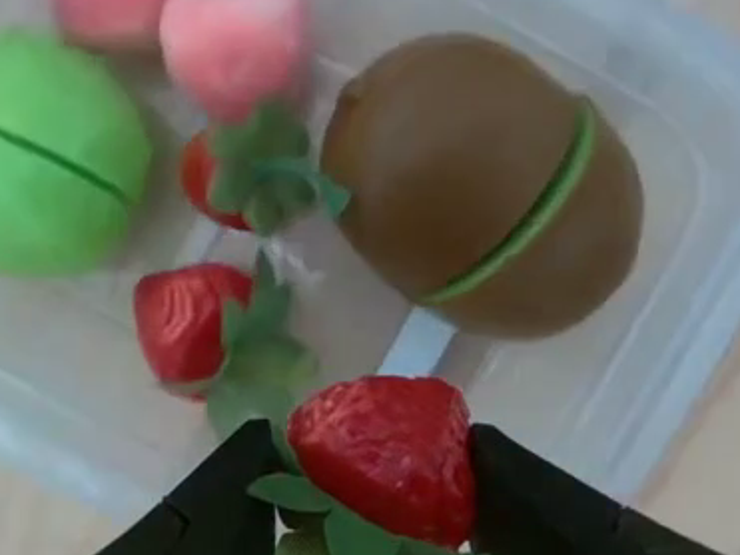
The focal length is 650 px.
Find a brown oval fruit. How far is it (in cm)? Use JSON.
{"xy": [483, 186], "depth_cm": 11.1}
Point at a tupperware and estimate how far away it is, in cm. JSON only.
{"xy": [689, 282], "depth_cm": 15.9}
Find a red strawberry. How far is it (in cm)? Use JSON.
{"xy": [383, 458], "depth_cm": 9.0}
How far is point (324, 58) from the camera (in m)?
0.16
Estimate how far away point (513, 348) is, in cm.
16.2
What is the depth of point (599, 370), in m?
0.16
